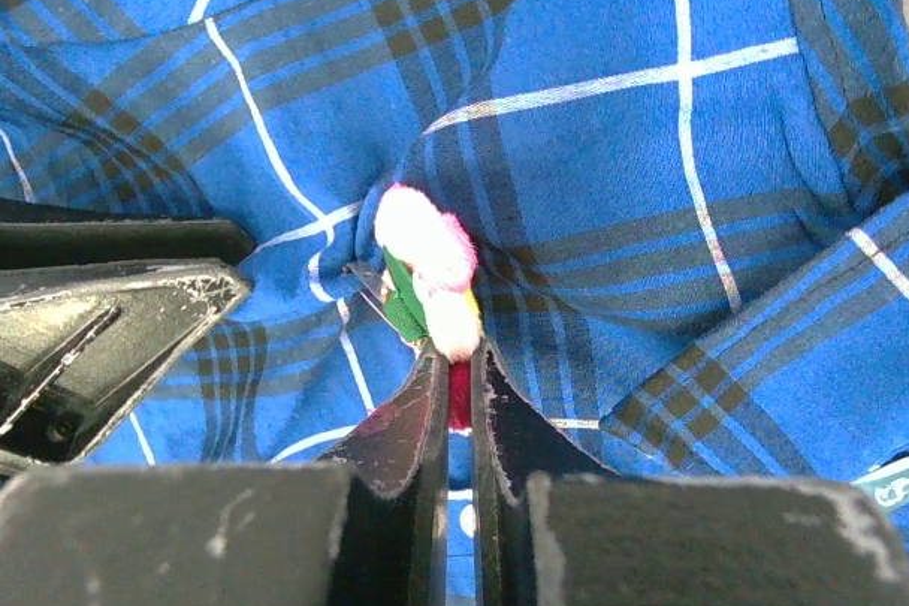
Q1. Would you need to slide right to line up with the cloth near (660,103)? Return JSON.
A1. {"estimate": true}

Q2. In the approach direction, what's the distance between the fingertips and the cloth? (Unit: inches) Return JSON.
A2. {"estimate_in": 1.9}

